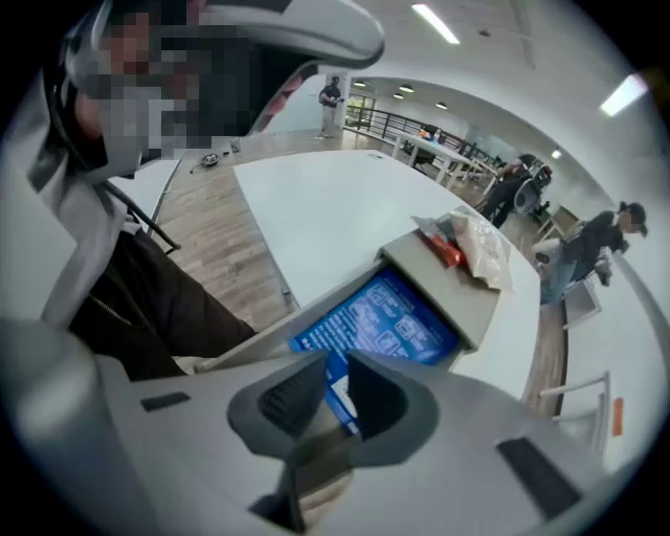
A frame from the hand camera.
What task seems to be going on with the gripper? The gripper seems to be picking up a blue packet from an open drawer or box, or putting it in.
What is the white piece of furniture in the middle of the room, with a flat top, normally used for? Putting things on or working at
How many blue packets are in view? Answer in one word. One
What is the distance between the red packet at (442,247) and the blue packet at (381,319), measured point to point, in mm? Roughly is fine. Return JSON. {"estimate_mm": 88}
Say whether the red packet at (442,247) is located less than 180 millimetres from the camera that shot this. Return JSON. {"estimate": true}
